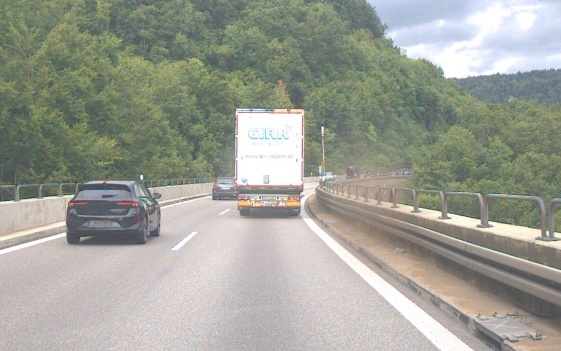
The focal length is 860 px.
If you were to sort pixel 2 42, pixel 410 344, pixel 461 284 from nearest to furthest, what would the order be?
pixel 410 344 < pixel 461 284 < pixel 2 42

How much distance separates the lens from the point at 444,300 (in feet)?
33.1

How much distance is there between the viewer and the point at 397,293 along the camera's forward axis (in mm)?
11260

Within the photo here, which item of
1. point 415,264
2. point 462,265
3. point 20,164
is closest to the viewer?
point 462,265

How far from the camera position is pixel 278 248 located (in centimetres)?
1828

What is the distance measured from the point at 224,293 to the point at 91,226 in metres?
7.46

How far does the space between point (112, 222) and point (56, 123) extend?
2656cm

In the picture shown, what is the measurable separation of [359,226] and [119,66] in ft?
152

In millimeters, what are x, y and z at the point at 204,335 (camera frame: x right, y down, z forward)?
(-718, 1440, 8119)

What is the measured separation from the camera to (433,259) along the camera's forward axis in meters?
13.7

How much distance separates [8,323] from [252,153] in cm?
2254

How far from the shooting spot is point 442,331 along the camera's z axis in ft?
28.0

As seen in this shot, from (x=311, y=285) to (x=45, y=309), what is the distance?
3.94 metres

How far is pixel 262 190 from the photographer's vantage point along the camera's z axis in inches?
1367

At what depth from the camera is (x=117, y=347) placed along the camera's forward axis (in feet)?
25.0

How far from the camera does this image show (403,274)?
12.8 meters

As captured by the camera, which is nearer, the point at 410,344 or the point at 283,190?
the point at 410,344

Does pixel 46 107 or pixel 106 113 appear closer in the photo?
pixel 46 107

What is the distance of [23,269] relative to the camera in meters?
14.0

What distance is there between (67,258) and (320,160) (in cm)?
4587

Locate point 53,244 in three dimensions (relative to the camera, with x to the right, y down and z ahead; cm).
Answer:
(-506, 147, 1909)

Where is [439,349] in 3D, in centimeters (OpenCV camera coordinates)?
(141, 146, 763)

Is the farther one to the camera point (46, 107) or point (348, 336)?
point (46, 107)
